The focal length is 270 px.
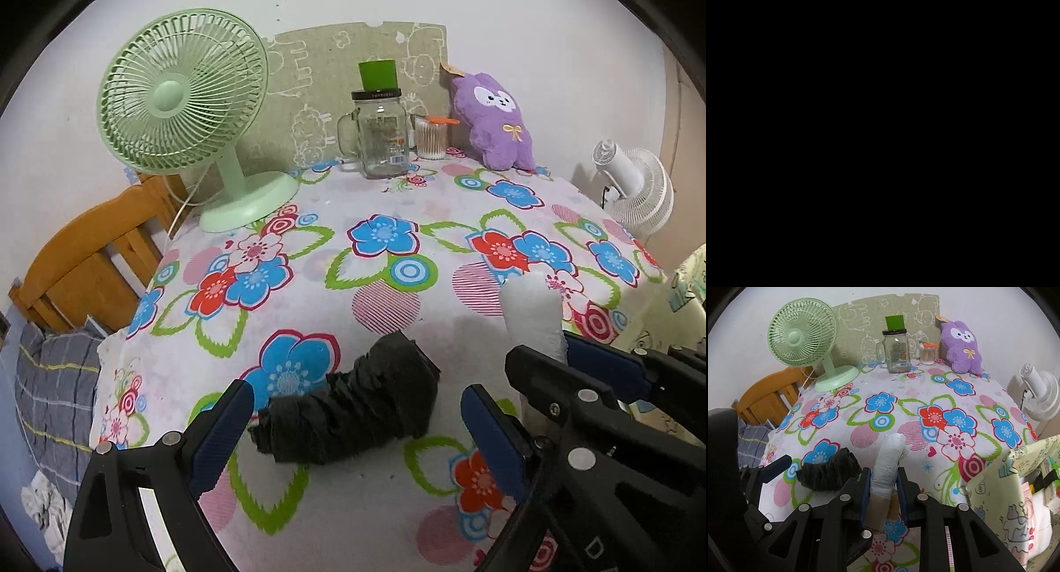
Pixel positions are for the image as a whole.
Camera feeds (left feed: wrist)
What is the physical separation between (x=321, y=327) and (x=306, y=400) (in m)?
0.078

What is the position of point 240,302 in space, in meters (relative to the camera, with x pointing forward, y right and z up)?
(0.242, -0.110, 0.005)

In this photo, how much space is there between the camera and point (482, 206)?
298 mm

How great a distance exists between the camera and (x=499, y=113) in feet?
1.079

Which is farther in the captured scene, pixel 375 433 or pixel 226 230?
pixel 226 230

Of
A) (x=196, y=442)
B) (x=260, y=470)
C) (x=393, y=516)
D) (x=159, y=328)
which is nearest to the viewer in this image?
(x=196, y=442)

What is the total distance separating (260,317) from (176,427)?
0.120 m

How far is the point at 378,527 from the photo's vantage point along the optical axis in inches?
4.41

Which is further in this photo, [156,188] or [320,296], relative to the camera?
[156,188]

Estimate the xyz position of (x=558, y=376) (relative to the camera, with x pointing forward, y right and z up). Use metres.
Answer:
(0.070, 0.068, -0.023)

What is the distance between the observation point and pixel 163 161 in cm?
22.2

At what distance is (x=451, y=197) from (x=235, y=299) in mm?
289

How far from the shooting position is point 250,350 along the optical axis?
20.4cm

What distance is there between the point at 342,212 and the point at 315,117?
0.249 meters

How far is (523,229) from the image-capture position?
0.260 metres

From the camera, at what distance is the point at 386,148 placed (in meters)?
0.342

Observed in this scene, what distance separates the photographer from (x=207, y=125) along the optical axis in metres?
0.212
